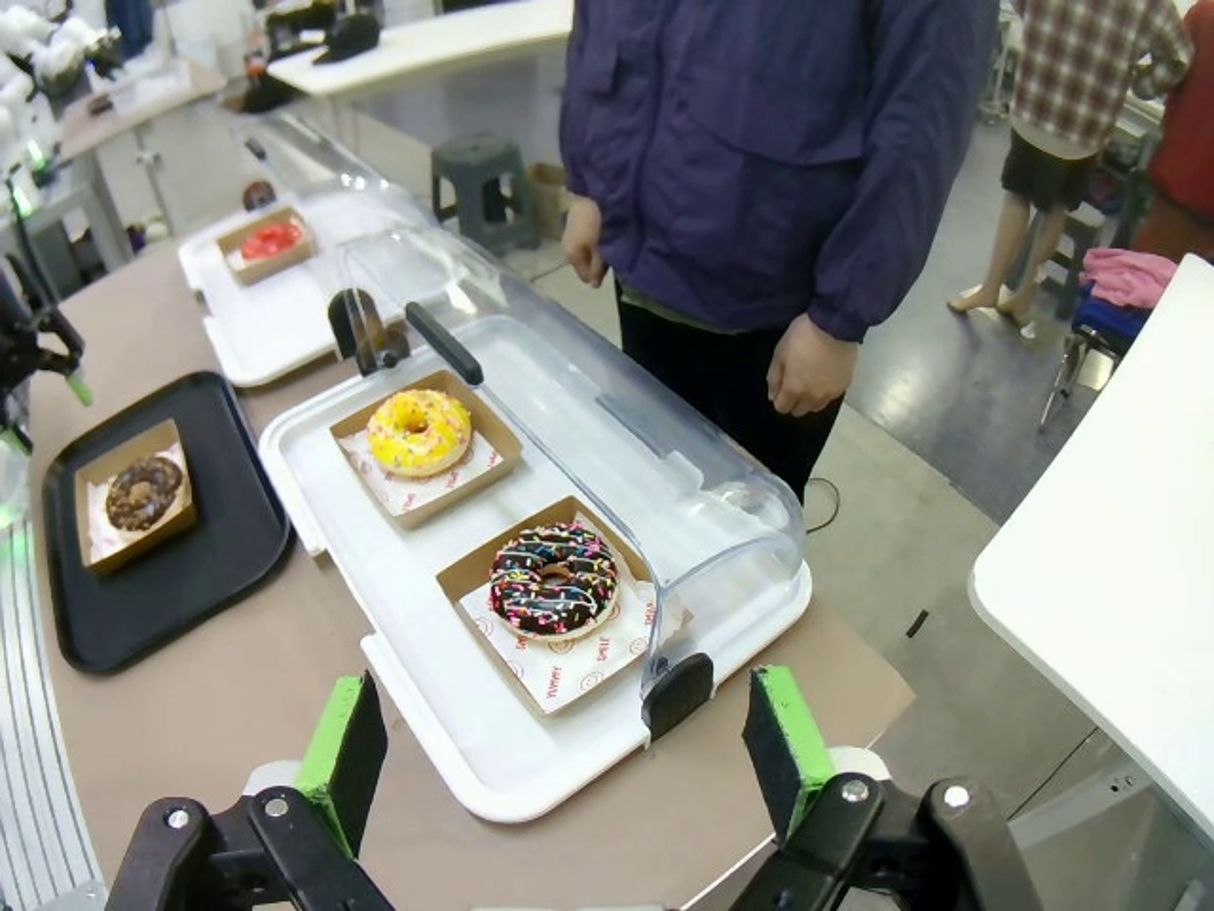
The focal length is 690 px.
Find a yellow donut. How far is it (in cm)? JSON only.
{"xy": [420, 431], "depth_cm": 61.1}
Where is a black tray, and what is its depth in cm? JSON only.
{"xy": [116, 617], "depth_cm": 50.0}
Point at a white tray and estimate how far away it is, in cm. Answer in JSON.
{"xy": [507, 760], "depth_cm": 42.9}
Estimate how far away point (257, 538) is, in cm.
56.0
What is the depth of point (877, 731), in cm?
44.3
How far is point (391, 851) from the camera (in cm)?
39.0
